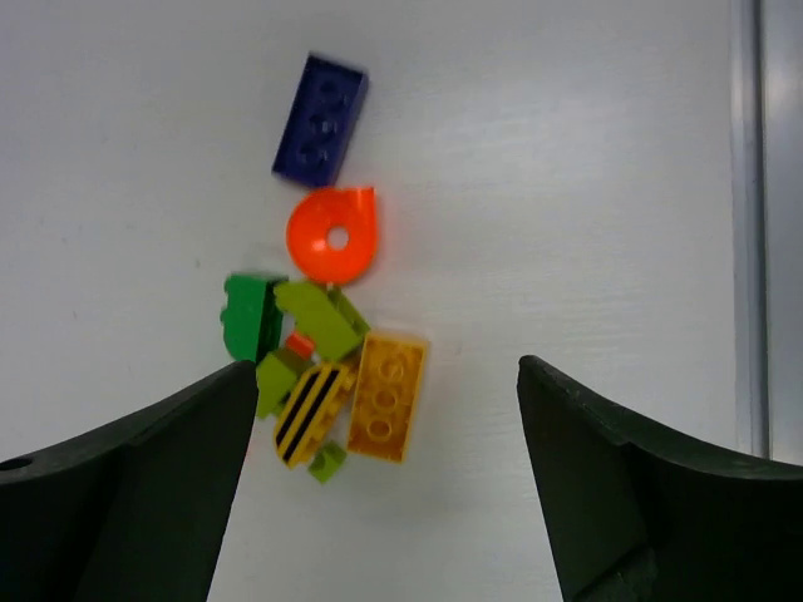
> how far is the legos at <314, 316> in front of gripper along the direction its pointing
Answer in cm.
Approximately 7.1 cm
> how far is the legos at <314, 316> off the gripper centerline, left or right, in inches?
Left by 1.5 in
